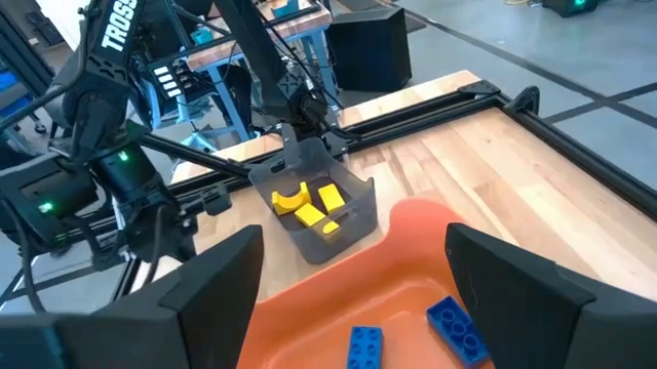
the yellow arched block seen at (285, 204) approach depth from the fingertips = 40.4 cm
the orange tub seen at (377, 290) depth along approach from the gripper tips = 22.9 cm
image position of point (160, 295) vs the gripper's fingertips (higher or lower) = lower
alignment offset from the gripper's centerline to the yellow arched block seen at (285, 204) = 8.2 cm left, 17.3 cm down
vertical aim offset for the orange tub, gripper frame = 20.7 cm down
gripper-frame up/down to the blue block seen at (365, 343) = 22.9 cm down
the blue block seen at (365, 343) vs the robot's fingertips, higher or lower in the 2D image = lower
